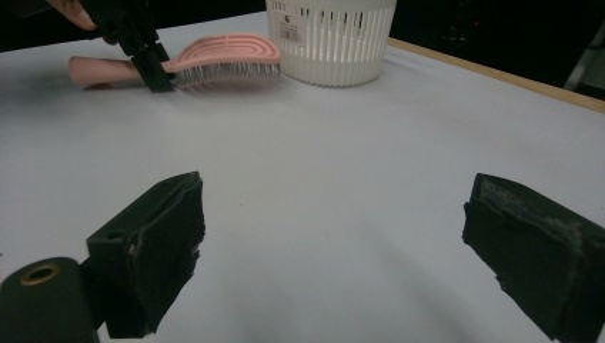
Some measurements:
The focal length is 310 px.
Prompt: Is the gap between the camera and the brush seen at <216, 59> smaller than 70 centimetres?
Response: yes

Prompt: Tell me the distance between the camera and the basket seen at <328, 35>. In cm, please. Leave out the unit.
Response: 32.3

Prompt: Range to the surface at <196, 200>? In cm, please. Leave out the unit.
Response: 8.5

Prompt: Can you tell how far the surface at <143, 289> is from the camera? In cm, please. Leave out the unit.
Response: 6.3

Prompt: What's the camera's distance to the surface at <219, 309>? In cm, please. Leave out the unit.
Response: 15.7

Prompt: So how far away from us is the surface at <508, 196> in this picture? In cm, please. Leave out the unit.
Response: 7.6

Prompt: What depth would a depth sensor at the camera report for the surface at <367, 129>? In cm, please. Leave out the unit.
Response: 29.4

